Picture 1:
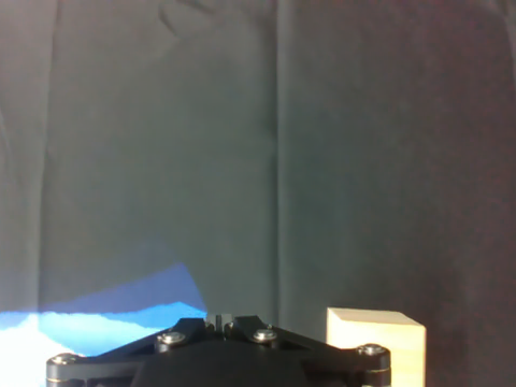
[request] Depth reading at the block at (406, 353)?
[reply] Approx. 36.3cm.
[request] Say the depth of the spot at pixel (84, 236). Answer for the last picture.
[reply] Approx. 42.4cm.
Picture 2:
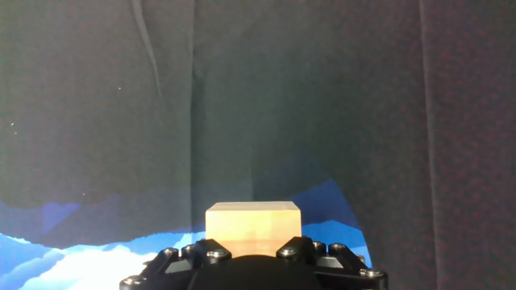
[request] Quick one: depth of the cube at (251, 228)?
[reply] Approx. 16.0cm.
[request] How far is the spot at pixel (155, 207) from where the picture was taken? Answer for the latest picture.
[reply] Approx. 32.6cm.
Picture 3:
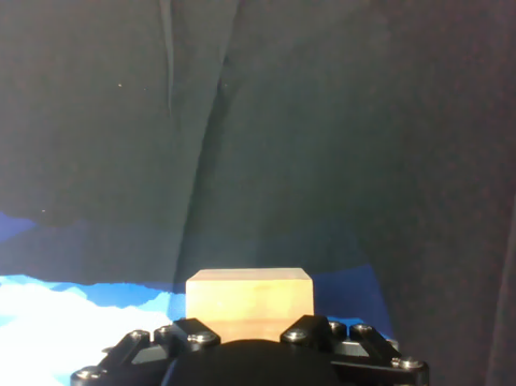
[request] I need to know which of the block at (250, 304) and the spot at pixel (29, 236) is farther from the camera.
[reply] The spot at pixel (29, 236).
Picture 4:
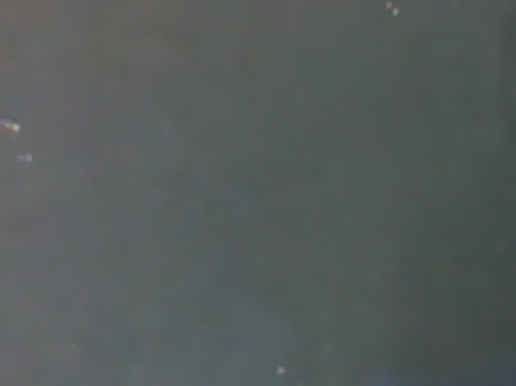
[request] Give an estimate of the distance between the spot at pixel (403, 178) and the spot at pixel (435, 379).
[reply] Approx. 5.3cm.
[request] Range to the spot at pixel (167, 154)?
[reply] Approx. 32.0cm.
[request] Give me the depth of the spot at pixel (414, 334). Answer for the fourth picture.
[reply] Approx. 30.3cm.
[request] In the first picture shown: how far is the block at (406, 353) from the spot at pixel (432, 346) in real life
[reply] Approx. 7.2cm.
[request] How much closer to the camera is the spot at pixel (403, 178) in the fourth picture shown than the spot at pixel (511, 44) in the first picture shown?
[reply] 13.7cm.
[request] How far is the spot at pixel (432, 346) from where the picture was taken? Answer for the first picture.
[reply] Approx. 42.2cm.
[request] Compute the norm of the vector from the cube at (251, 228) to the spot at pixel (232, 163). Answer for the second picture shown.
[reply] Approx. 16.9cm.
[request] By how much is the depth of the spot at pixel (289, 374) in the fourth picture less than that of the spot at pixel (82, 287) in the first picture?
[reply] 11.5cm.
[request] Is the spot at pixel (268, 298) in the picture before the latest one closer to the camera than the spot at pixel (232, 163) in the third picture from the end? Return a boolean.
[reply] True
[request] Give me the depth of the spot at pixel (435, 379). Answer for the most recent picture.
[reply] Approx. 30.0cm.
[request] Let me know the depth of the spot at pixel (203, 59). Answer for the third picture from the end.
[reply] Approx. 33.9cm.
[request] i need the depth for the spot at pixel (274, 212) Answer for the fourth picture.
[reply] Approx. 31.3cm.
